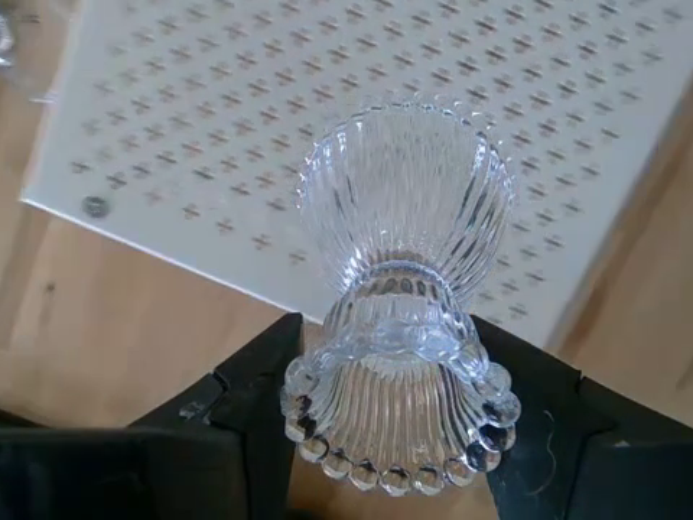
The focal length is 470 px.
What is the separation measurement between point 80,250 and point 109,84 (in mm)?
209

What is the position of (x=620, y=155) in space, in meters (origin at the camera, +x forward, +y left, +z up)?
(0.191, -0.111, 0.042)

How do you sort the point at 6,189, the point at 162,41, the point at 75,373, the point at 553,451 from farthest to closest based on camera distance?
the point at 75,373 → the point at 6,189 → the point at 162,41 → the point at 553,451

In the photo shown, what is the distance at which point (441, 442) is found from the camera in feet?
0.287

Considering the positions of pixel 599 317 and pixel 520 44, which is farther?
pixel 599 317

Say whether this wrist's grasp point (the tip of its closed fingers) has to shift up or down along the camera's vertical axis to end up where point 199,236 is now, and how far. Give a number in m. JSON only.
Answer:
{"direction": "up", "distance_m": 0.030}

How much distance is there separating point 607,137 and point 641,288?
22.4cm

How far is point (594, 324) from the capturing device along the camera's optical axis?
0.367 m

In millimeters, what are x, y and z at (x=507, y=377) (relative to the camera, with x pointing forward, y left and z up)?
(79, -27, -20)

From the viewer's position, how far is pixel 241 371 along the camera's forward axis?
0.251ft

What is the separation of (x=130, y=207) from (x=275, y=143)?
2.56 inches

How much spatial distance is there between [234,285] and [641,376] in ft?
1.139

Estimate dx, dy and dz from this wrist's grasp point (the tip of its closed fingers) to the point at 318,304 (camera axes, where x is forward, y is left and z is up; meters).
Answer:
(0.089, 0.020, 0.001)

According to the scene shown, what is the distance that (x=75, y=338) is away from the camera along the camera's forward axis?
36.1 cm

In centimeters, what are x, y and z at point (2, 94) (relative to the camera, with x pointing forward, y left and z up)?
(32.5, 24.4, 11.7)

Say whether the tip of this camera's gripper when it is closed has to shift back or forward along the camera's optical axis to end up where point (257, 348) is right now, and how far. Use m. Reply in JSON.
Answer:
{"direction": "back", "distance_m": 0.024}

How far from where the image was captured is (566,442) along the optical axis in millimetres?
64

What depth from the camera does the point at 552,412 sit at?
67 millimetres

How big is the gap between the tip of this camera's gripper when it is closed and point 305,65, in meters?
0.122

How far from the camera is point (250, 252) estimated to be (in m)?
0.194

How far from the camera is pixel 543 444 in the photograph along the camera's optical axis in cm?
7.0

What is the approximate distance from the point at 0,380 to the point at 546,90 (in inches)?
17.03

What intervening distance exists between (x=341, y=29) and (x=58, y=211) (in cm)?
13.6

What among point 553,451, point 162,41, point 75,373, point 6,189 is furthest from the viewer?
point 75,373

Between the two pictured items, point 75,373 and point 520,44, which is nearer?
point 520,44

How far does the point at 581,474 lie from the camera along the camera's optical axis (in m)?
0.061

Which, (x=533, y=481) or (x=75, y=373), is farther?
(x=75, y=373)
